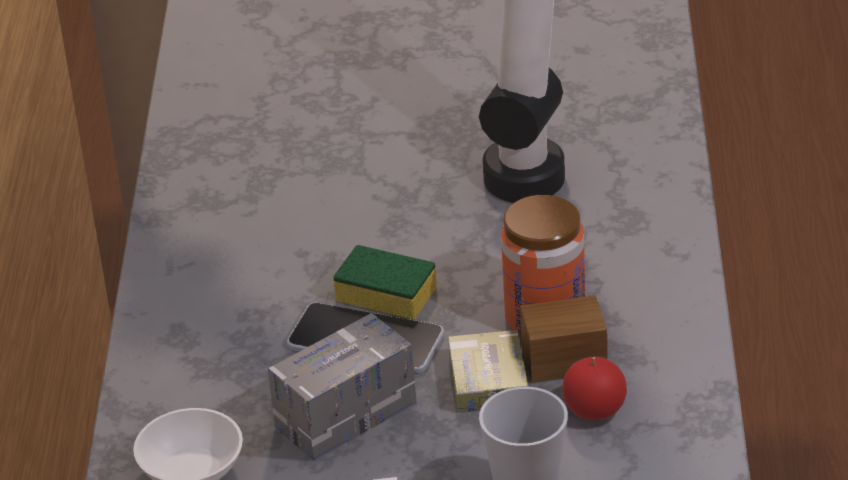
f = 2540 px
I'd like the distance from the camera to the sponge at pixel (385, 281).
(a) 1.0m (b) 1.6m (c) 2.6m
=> (c)
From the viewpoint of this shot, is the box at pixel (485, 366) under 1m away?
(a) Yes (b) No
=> (b)
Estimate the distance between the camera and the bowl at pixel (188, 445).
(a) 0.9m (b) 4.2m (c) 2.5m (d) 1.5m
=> (c)
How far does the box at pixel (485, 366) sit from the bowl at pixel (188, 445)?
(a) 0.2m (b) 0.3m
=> (b)
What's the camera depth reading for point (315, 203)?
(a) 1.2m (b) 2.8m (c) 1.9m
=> (b)
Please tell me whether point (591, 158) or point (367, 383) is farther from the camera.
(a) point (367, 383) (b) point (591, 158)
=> (b)
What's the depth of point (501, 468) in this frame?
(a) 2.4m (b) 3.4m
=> (a)
